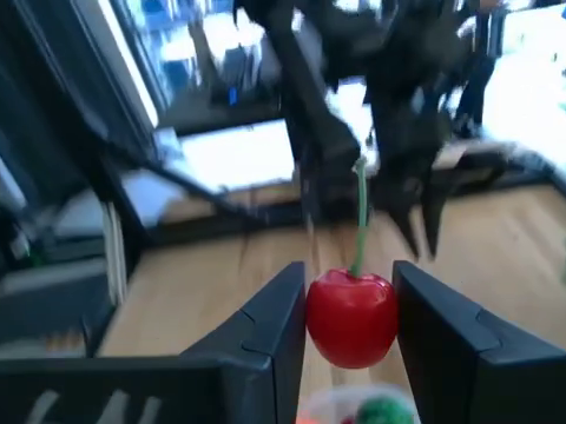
<question>Is the spot at <56, 353> more distant from the camera than 30 cm? (Y/N)</question>
<answer>Y.</answer>
<question>How much deeper does the spot at <118, 225> sit in the image than the spot at <71, 83>? Tell me briefly.</question>
<answer>Roughly 11.2 cm farther from the camera.</answer>
<question>Quick one: depth of the spot at <531, 67>? Tell me briefly.</question>
<answer>Around 322.4 cm.</answer>
